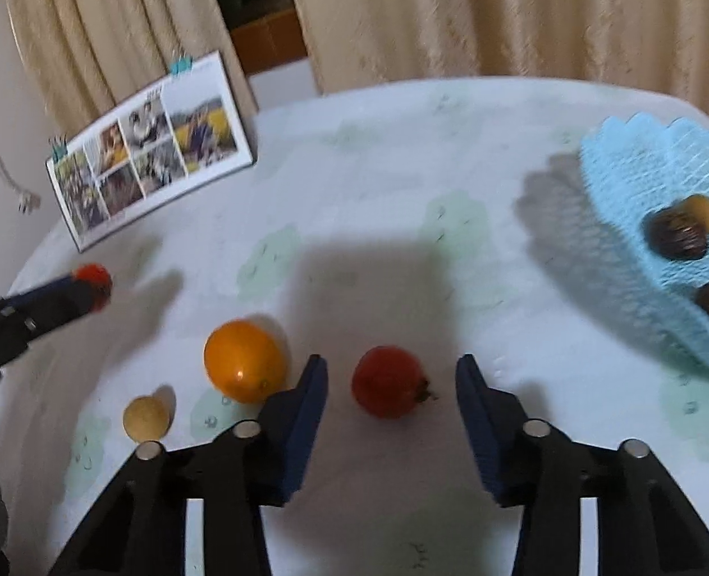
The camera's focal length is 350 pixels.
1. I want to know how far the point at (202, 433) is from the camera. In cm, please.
~15.2 cm.
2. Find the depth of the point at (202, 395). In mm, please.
~167 mm.
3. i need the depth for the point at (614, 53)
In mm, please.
~418 mm.
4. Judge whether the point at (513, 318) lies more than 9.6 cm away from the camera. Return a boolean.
True
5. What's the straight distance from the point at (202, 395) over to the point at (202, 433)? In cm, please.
~2.2 cm.
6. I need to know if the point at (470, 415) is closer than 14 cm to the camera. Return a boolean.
True
